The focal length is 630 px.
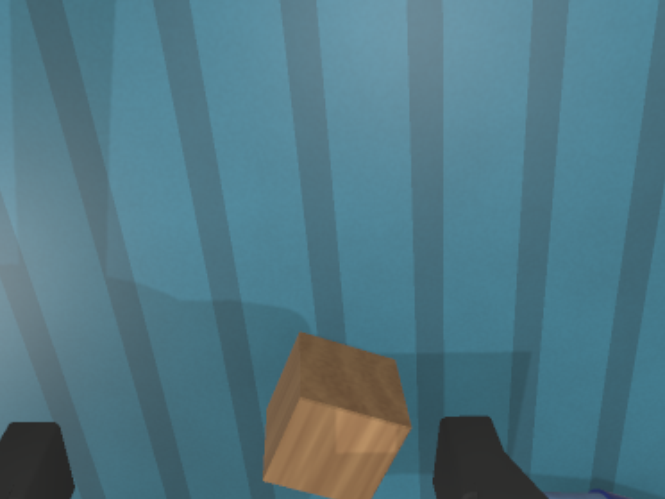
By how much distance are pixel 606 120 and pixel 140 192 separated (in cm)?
7.9

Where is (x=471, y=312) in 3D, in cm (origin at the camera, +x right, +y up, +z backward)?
(2.6, -1.2, -12.1)

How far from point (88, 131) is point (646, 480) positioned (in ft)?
0.449

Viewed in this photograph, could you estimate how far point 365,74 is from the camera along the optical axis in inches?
3.93

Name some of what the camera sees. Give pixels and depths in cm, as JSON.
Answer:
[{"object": "block", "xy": [335, 421], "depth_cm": 10.5}]

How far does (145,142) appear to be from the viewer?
0.103 m

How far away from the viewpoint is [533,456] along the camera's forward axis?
0.138m

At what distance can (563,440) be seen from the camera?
0.447 feet

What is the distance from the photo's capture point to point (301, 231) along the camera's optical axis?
4.38 inches

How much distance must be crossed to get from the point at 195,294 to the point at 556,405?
0.077 meters

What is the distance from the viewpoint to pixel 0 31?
0.307ft

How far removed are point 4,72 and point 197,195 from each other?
36 mm

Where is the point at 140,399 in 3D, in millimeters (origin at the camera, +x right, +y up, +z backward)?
(-39, -31, -126)

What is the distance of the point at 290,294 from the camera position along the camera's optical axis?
11.7cm

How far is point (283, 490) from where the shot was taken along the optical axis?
5.47 inches
